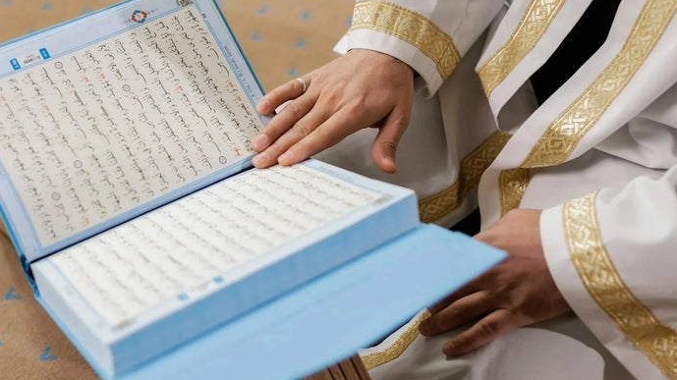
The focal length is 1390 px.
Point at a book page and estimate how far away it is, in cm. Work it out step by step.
Location: (204, 237)
Opposite edges: (75, 286), (383, 194)
Apparent span = sqrt((383 - 75)^2 + (286 - 194)^2) = 321 px
Actual span: about 21.1 cm
Depth = focal length * actual span / apparent span = 1390 * 21.1 / 321 = 91.4 cm
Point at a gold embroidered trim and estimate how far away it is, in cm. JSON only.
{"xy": [622, 297], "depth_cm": 98.0}
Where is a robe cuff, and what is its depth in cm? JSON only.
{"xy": [600, 290], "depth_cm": 98.3}
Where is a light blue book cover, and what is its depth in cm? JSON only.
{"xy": [183, 210], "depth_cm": 96.9}
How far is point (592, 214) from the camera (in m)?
0.987
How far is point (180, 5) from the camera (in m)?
1.074
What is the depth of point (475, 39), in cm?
117.5
